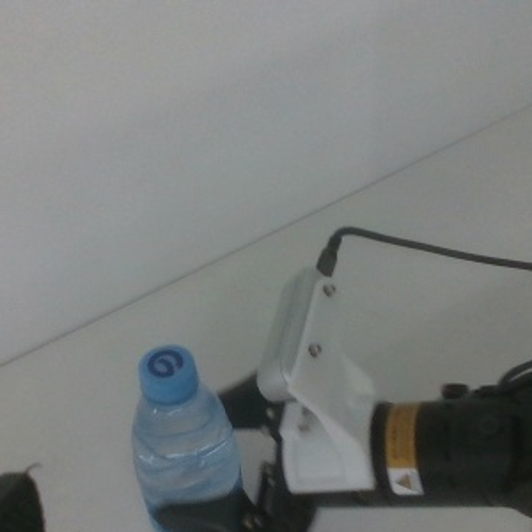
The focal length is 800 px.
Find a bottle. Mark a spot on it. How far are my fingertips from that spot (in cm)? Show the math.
Where the fingertips would meet: at (296, 515), depth ~ 11.9 cm
Bottle: at (185, 451), depth ~ 44.6 cm
Ahead = object depth - fingertip depth = 44.6 - 11.9 = 32.7 cm
Right of the fingertips ~ -5.1 cm
Down from the fingertips ~ 4.3 cm
Total distance = sqrt(ahead**2 + right**2 + down**2) = sqrt(32.7**2 + (-5.1)**2 + 4.3**2) = 33.4 cm
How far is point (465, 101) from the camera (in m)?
0.80
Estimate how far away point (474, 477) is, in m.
0.39
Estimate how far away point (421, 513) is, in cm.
54.3
